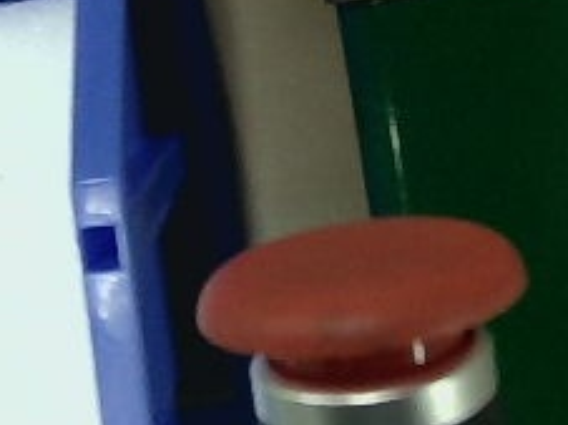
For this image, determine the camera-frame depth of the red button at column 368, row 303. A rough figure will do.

The red button at column 368, row 303 sits about 15 cm away.

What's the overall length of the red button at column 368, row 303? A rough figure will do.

close to 4 cm

